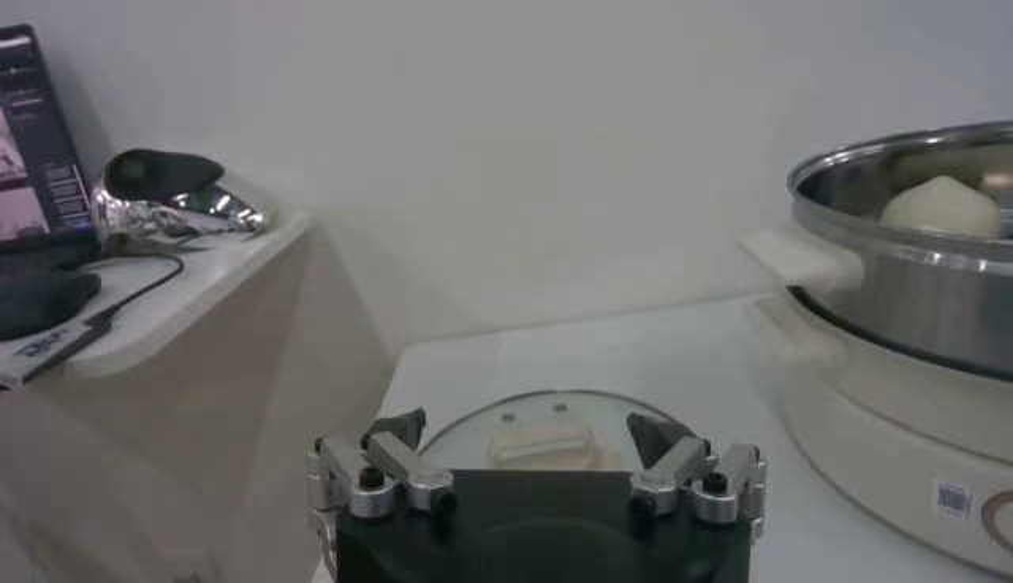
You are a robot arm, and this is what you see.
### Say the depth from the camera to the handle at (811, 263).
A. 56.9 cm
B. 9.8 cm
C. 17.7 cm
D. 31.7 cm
D

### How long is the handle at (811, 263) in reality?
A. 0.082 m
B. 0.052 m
A

